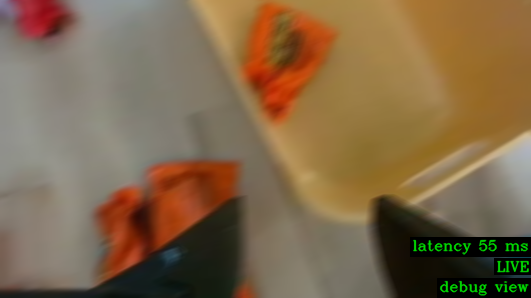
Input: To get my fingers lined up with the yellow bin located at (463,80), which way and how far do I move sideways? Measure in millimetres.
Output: right: 99 mm
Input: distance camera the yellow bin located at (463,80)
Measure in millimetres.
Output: about 219 mm
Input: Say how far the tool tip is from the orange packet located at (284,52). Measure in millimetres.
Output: about 135 mm
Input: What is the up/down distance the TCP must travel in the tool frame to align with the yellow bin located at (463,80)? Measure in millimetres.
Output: up: 22 mm
